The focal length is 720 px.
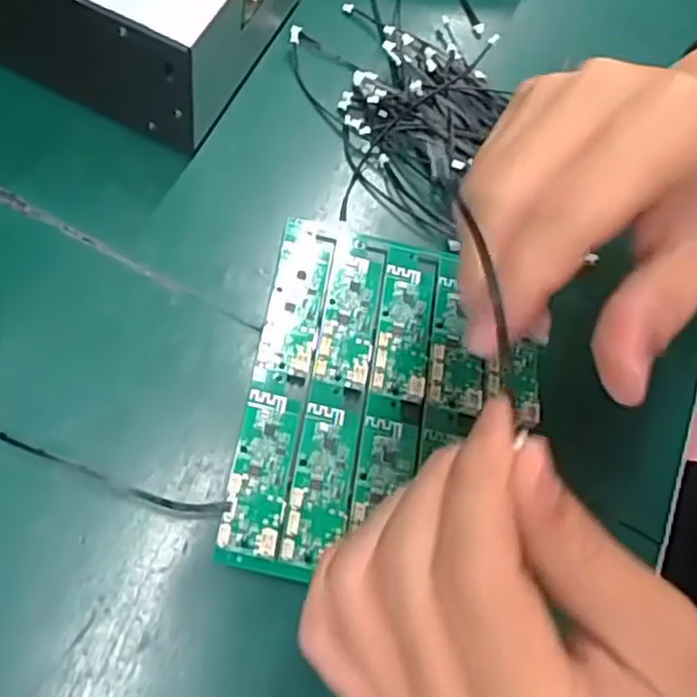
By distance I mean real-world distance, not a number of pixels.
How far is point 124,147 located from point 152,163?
0.052 feet

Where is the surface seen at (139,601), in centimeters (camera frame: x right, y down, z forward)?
(-7.9, 9.1, 28.3)

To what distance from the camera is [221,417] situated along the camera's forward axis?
0.310 metres

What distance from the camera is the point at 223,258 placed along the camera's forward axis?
1.082ft

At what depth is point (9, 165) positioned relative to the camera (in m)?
0.321

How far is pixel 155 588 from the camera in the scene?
0.935 ft

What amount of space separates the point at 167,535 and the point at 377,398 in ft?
0.327

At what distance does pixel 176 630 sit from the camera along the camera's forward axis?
0.283 meters

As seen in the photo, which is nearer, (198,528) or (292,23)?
(198,528)

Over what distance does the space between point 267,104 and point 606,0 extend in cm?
22.7

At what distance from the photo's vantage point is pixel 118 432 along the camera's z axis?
0.301 m

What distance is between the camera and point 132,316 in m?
0.315

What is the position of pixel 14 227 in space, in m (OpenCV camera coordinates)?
(-0.153, -0.055, 0.314)

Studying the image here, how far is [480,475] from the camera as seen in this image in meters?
0.187

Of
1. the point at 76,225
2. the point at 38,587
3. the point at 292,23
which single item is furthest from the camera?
the point at 292,23

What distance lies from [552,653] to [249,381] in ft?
0.569

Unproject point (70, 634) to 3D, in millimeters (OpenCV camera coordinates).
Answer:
(-102, 101, 277)

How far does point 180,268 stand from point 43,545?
124 millimetres

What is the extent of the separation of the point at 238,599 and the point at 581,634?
13.3cm

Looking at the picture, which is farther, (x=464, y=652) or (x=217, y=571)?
(x=217, y=571)

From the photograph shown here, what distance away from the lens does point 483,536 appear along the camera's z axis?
18.0 cm

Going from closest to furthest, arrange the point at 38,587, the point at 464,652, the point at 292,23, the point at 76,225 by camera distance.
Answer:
the point at 464,652 → the point at 38,587 → the point at 76,225 → the point at 292,23

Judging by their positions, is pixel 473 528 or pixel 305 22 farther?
pixel 305 22
